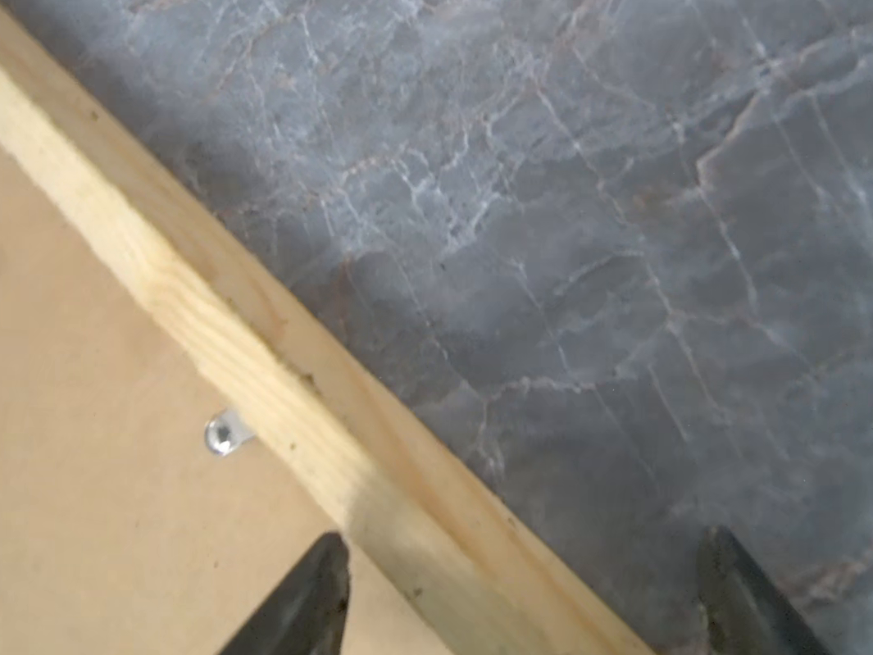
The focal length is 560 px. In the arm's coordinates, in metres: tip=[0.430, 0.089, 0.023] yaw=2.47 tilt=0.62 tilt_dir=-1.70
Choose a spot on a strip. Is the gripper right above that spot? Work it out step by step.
Strip: at (190, 288)
Spot straight below the gripper: (530, 542)
Gap right in the image: about -0.063 m
Gap up in the image: about 0.044 m
Image right, in the arm's axes = (cos(yaw), sin(yaw)) = (cos(2.47), sin(2.47)) = (-0.783, 0.622)
Image up, in the arm's axes = (-sin(yaw), cos(yaw)) = (-0.622, -0.783)
Move = gap right * image right + gap up * image up = -0.063 * (-0.783, 0.622) + 0.044 * (-0.622, -0.783) = (0.022, -0.074) m
Goal = tip + move = (0.430, 0.089) + (0.022, -0.074) = (0.452, 0.015) m
Length of the move = sqrt(0.022^2 + (-0.074)^2) = 0.077 m
Lined up (within 0.02 m)? 0.077 >= 0.02, so no
